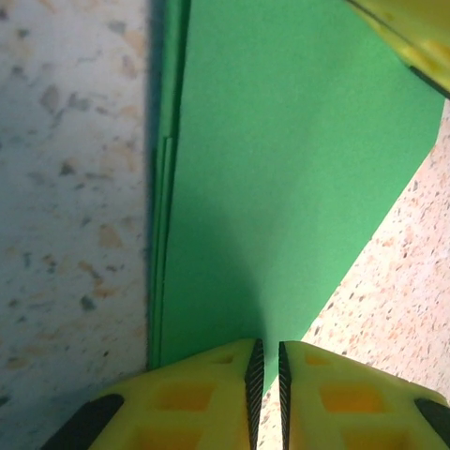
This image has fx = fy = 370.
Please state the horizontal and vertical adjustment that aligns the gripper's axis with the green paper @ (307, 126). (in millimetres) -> 8 mm to the right / 55 mm up
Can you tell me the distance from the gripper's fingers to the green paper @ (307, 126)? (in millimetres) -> Approximately 58 mm
